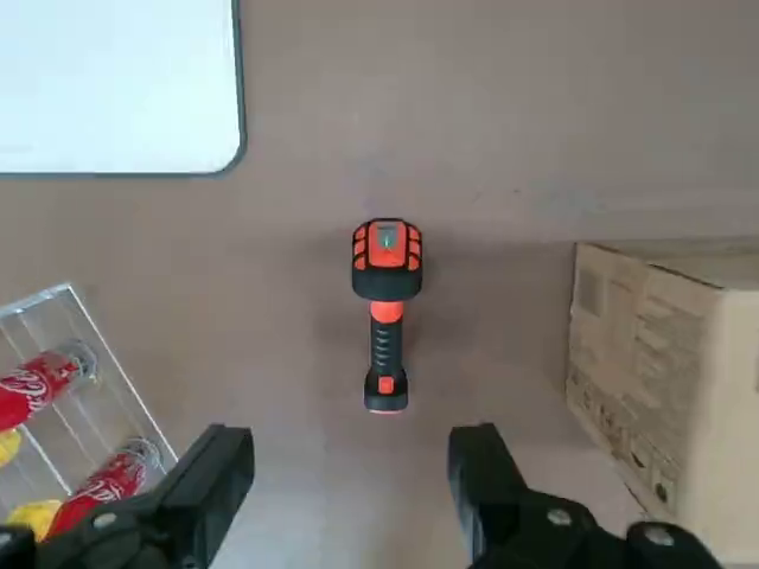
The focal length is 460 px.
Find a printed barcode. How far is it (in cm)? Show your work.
Location: (588, 281)
Edges: (589, 269), (589, 312)
Size in the image = 312 - 269 = 43 px
True size ~ 4.4 cm
Distance = focal length * true size / size in the image = 460 * 4.4 / 43 = 47.1 cm
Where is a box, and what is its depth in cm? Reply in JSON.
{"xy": [662, 379], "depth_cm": 34.4}
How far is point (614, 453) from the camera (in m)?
0.421
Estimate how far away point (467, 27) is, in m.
0.454
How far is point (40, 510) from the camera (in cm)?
49.7
